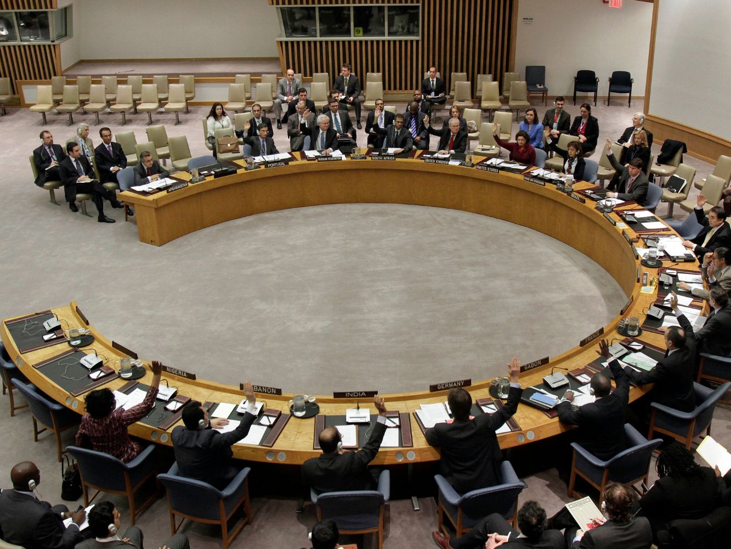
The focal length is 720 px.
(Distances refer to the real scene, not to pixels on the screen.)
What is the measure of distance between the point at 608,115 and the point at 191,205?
10.5 m

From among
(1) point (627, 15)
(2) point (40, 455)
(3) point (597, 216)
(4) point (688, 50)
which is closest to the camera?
(2) point (40, 455)

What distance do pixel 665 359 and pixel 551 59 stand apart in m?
13.6

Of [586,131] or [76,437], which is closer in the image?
[76,437]

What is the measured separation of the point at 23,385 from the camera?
611 centimetres

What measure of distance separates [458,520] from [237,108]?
12695 millimetres

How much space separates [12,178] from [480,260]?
8692 mm

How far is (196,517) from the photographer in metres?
5.17

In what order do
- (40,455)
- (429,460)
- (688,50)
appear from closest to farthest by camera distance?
(429,460) → (40,455) → (688,50)

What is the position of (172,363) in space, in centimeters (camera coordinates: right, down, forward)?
(-203, 94, 762)

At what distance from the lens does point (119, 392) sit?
606 cm

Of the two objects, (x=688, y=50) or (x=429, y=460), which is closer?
(x=429, y=460)

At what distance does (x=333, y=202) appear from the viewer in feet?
39.0

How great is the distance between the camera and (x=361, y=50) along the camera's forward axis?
17.5 m

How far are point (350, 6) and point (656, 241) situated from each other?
1135cm

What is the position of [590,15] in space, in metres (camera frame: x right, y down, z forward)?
(5.43, -6.26, 17.35)

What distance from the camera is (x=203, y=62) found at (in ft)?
63.0

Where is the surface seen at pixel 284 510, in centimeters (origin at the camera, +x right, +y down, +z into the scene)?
(-63, 183, 562)

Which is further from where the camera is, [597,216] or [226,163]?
[226,163]

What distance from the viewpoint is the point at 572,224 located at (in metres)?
9.88

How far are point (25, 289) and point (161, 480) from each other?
5213mm

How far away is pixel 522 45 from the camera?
57.9ft

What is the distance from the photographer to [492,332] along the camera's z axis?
8.02m
